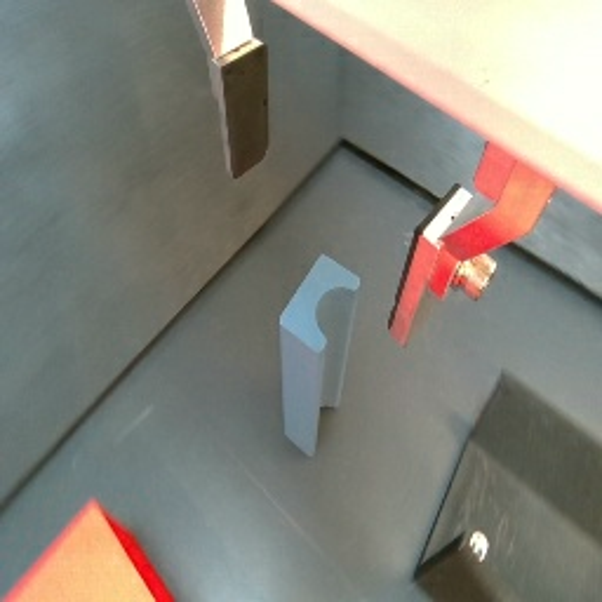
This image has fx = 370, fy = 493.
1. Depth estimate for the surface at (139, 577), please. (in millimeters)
166 mm.
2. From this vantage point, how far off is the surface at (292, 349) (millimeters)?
174 mm.
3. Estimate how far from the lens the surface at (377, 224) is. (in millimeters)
337 mm.
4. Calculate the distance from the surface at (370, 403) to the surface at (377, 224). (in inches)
5.3 in.
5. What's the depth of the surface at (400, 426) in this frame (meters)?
0.251 m.
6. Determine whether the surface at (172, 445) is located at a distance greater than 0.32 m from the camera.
No.
